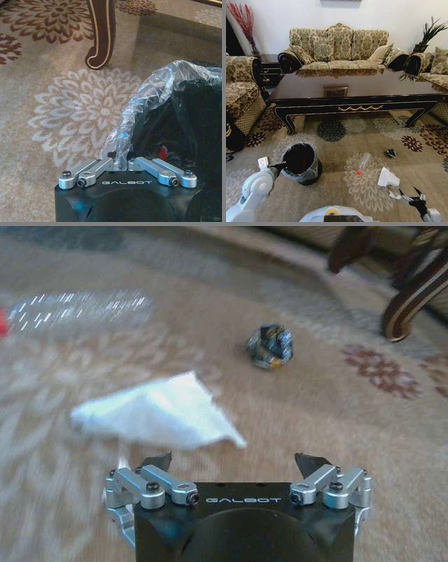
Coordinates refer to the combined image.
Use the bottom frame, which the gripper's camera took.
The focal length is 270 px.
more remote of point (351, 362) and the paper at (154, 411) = point (351, 362)
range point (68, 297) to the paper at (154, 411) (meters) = 0.237
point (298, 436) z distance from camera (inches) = 16.0
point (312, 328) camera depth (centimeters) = 74.5
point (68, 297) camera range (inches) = 15.5
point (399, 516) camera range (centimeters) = 35.0
